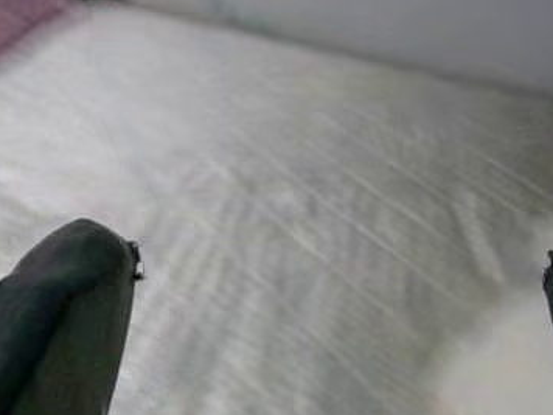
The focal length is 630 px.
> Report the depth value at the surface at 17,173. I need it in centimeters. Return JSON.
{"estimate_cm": 78.0}
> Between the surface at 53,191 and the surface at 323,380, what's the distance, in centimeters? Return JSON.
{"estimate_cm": 39.9}
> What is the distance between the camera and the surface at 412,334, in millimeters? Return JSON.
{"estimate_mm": 647}
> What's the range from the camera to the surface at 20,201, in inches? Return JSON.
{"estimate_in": 28.8}
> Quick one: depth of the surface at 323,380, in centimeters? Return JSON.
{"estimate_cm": 57.4}
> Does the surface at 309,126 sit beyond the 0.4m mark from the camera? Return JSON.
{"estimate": true}
